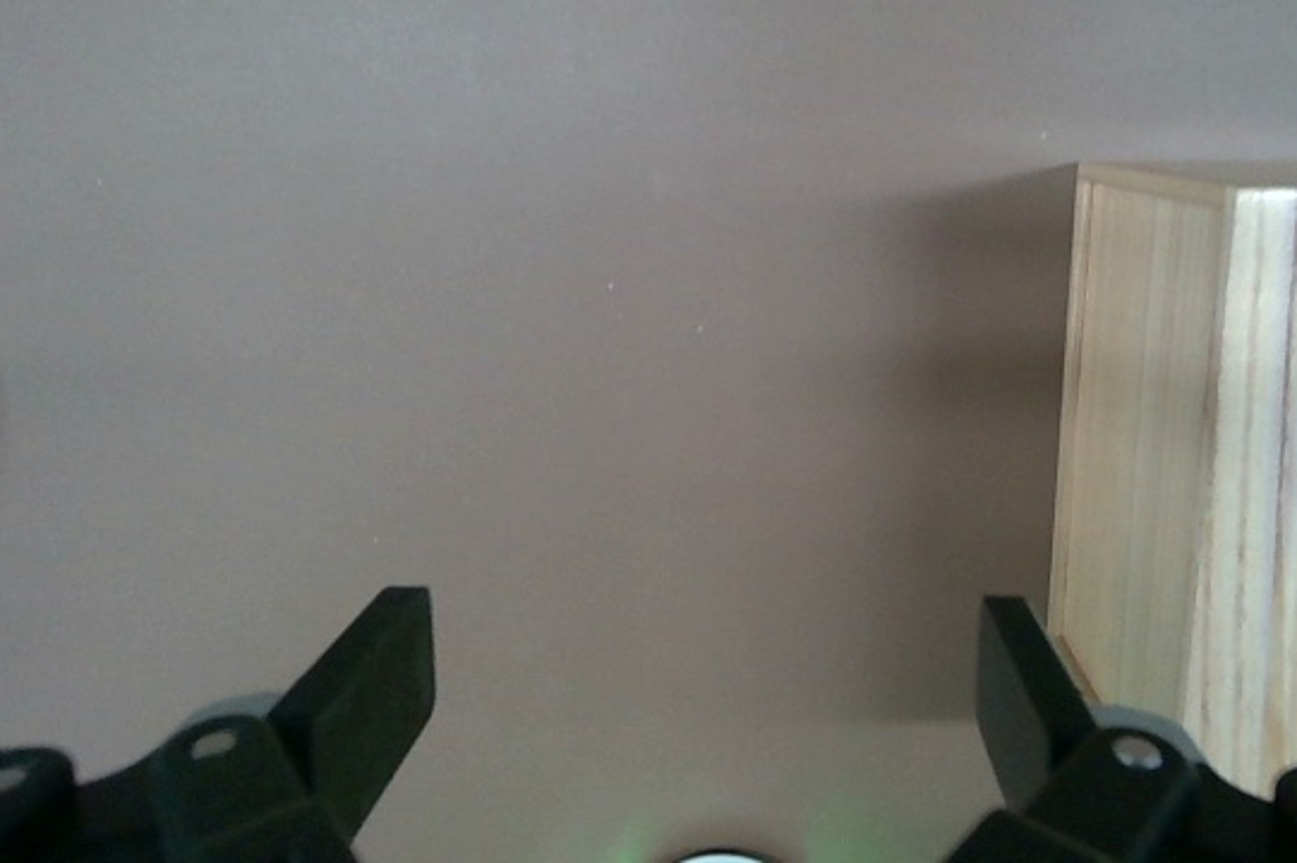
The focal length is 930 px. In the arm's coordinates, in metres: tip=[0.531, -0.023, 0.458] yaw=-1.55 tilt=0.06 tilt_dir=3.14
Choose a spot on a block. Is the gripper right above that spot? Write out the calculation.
Block: at (1288, 574)
Spot straight below the gripper: (751, 285)
Error right in the picture ≈ 0.256 m
Error up in the picture ≈ -0.113 m
Picture right, in the arm's axes = (cos(yaw), sin(yaw)) = (cos(-1.55), sin(-1.55)) = (0.021, -1.000)
Picture up, in the arm's axes = (-sin(yaw), cos(yaw)) = (1.000, 0.021)
Move = error right * picture right + error up * picture up = 0.256 * (0.021, -1.000) + (-0.113) * (1.000, 0.021) = (-0.108, -0.258) m
Target = tip + move = (0.531, -0.023) + (-0.108, -0.258) = (0.423, -0.281) m
Length of the move = sqrt((-0.108)^2 + (-0.258)^2) = 0.280 m
Lined up (within 0.02 m)? 0.280 >= 0.02, so no
